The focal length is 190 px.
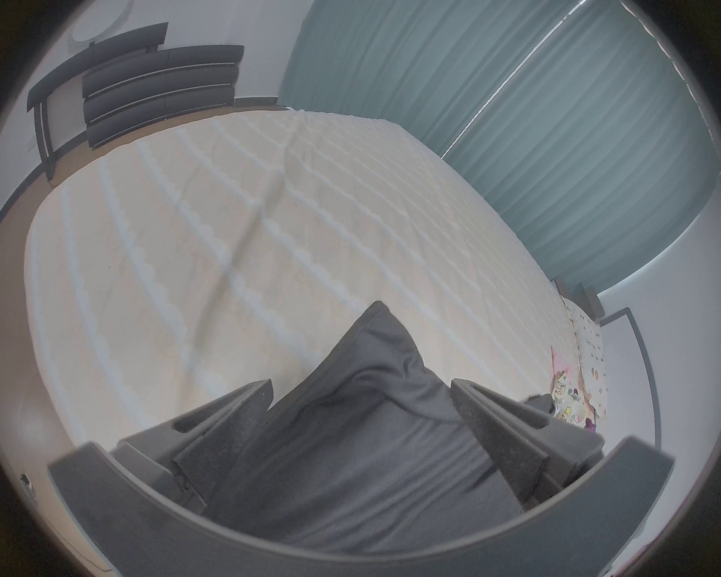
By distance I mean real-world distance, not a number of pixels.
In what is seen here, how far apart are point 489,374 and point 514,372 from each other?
106mm

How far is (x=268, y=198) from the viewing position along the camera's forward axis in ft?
0.77

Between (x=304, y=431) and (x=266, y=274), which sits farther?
(x=266, y=274)

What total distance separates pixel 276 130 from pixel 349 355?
46.8cm

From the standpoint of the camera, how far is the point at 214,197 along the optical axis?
0.651ft

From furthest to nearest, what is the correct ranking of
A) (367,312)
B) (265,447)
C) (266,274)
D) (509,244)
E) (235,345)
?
(509,244) → (367,312) → (266,274) → (235,345) → (265,447)

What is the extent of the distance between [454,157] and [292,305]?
4.873 feet

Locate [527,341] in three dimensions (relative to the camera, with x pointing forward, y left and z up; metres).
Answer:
(0.394, -0.428, -0.137)

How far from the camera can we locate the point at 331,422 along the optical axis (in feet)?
0.49

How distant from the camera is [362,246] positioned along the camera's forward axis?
0.27 meters

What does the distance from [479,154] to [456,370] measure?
4.670ft

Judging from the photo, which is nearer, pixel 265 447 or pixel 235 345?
pixel 265 447

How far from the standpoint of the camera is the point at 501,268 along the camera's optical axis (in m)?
0.51

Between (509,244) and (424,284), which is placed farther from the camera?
(509,244)

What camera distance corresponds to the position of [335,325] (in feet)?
0.65

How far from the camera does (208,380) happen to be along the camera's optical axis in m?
0.12

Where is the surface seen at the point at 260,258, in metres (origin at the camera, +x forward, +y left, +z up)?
(0.194, 0.107, 0.032)

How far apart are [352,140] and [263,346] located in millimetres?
564

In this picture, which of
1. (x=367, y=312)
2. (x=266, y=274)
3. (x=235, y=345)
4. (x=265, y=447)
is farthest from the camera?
(x=367, y=312)

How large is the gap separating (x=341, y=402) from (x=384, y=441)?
60 mm

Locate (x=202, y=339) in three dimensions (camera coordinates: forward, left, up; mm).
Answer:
(136, 134, -43)

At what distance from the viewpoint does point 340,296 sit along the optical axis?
217 mm

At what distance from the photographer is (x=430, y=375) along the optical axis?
0.709 feet
